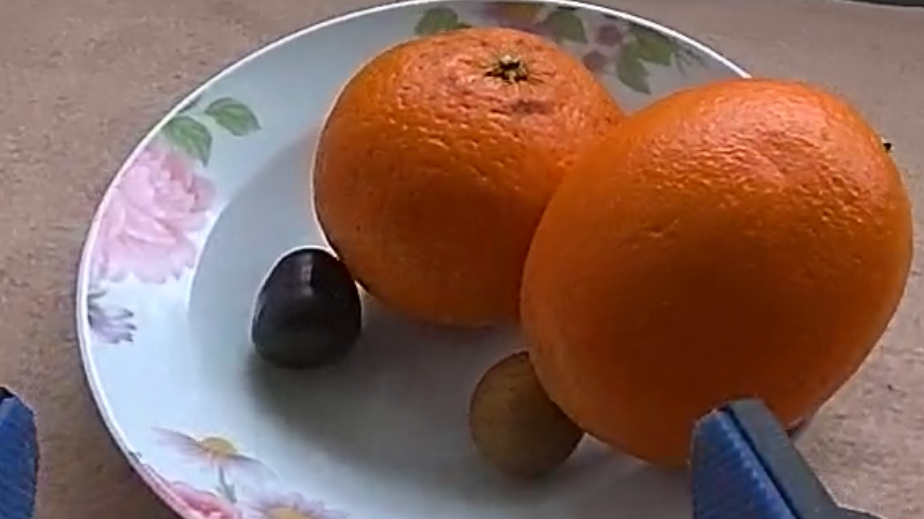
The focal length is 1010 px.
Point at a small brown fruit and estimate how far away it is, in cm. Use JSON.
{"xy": [523, 414], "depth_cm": 19.7}
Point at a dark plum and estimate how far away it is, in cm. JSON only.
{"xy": [306, 308], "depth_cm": 22.4}
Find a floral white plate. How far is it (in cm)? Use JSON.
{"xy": [173, 239], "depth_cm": 24.8}
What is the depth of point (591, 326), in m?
0.17
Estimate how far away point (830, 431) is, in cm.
20.5
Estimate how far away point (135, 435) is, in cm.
19.5
